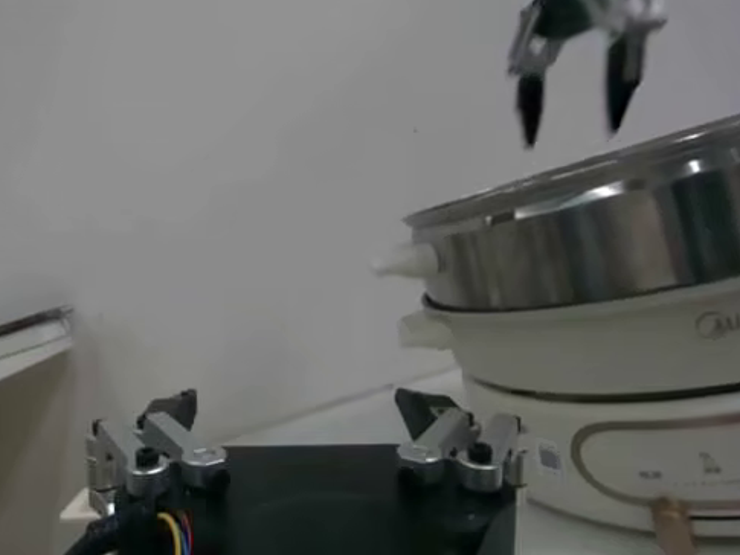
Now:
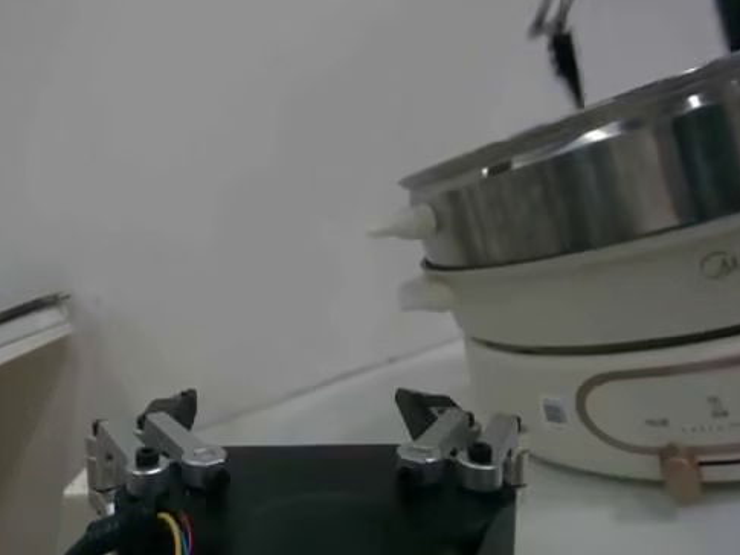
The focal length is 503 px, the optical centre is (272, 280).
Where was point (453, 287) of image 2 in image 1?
[455, 327]
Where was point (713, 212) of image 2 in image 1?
[711, 275]
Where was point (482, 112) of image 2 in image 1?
[486, 144]
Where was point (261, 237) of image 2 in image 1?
[264, 258]
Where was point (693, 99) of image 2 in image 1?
[693, 164]
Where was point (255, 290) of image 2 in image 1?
[256, 311]
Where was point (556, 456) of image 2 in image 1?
[550, 500]
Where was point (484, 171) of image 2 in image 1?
[488, 219]
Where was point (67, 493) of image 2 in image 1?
[63, 516]
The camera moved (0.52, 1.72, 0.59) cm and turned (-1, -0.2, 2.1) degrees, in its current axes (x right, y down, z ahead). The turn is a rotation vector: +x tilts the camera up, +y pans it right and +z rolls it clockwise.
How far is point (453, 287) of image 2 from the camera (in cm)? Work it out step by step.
Match in image 1: (455, 327)
Lens distortion: small
Corrected for the turn = (455, 327) rotated by (1, 0.2, -2.1) degrees = (458, 311)
Shift in y = 311 - 287 = 24 px
Pixels from centre = 311 - 280 = 31 px
Depth = (focal length * move down - pixels from centre * move ahead) / shift = (503 * 1.72 - 31 * 0.59) / 24 = (865.16 - 18.29) / 24 = 846.87 / 24 = 35.3 cm
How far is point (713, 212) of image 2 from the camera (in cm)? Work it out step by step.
Match in image 1: (711, 275)
Lens distortion: small
Corrected for the turn = (711, 275) rotated by (1, 0.2, -2.1) degrees = (714, 250)
Shift in y = 250 - 212 = 38 px
Pixels from centre = 250 - 280 = -30 px
Depth = (focal length * move down - pixels from centre * move ahead) / shift = (503 * 1.72 - (-30) * 0.59) / 38 = (865.16 - (-17.7)) / 38 = 882.86 / 38 = 23.2 cm
